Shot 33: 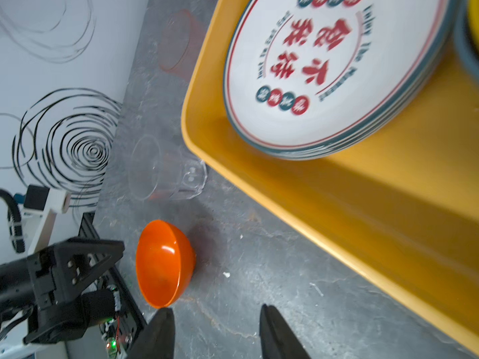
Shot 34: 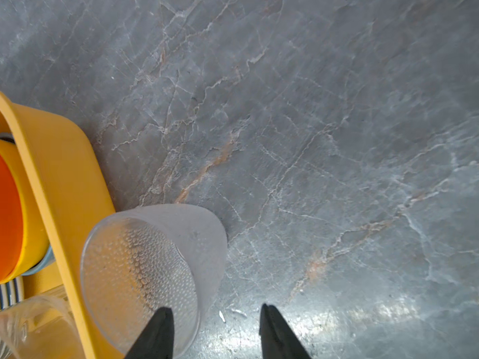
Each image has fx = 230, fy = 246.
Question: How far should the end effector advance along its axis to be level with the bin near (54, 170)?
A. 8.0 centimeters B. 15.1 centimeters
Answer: A

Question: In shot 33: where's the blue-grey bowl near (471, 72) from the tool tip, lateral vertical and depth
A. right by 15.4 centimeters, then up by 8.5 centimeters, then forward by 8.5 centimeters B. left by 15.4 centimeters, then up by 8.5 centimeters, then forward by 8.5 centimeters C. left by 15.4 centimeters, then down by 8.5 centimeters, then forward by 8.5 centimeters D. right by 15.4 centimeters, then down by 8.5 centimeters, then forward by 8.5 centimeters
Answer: A

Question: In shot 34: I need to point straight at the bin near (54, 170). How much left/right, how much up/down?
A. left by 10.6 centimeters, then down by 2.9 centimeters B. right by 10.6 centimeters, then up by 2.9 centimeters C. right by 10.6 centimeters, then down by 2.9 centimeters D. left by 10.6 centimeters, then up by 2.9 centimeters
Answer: D

